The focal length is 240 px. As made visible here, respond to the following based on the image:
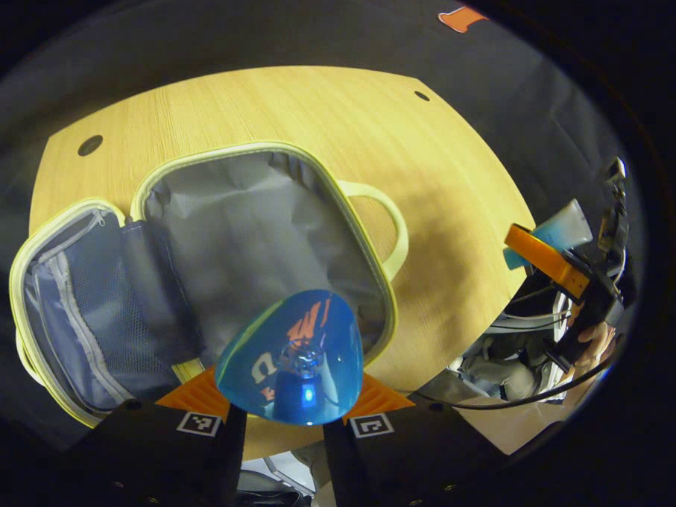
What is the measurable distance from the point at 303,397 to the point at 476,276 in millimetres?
366

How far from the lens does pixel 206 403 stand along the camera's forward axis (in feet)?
0.21

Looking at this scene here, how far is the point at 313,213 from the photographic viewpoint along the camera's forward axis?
0.27 metres

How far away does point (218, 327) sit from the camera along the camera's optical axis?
0.21 m

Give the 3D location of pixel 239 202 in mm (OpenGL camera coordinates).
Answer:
(-113, 69, -257)

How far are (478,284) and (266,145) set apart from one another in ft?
1.25

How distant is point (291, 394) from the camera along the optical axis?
64 mm

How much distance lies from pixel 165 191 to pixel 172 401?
0.25m

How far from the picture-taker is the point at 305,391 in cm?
6.5

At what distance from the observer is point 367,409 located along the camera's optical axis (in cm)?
7.4

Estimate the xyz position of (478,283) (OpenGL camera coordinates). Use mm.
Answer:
(232, -53, -339)

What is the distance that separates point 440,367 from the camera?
278 mm

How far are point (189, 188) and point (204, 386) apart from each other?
0.24m

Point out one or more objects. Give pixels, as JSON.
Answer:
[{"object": "open suitcase", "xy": [257, 233]}]

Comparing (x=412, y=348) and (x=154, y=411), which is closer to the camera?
(x=154, y=411)

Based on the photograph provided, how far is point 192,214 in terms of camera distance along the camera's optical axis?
0.23m

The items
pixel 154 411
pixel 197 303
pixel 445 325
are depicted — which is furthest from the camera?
pixel 445 325

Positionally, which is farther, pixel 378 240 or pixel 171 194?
pixel 378 240
